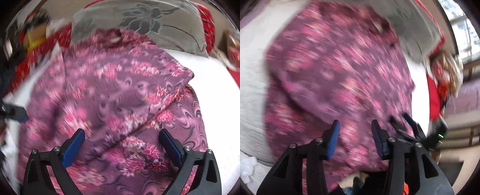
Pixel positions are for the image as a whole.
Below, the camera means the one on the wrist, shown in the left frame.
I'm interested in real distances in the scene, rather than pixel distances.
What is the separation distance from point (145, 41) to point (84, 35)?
258 mm

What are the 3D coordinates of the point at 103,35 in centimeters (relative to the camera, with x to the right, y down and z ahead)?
(-6.8, -24.7, 26.7)

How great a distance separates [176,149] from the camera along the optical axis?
0.07 metres

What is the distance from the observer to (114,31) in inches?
9.72

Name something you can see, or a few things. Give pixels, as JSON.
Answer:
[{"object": "embossed flower", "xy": [150, 22]}, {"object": "garment", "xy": [112, 93]}]

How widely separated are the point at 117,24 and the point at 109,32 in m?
0.05

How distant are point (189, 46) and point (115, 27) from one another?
11.27 inches

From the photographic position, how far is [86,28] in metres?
0.28

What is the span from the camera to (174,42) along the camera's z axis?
23.7 centimetres

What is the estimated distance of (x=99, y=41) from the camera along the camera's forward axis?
273mm

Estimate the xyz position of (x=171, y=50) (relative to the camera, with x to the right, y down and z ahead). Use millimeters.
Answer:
(182, -189, 260)

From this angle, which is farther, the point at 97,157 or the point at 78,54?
the point at 78,54

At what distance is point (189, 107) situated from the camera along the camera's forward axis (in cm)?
12.3

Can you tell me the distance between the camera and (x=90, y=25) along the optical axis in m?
0.27

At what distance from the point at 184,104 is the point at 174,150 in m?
0.09

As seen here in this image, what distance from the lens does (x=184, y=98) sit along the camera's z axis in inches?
5.31

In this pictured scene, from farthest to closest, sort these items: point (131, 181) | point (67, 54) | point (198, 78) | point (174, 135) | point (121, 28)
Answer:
point (67, 54) → point (121, 28) → point (198, 78) → point (174, 135) → point (131, 181)

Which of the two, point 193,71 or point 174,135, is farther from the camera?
point 193,71
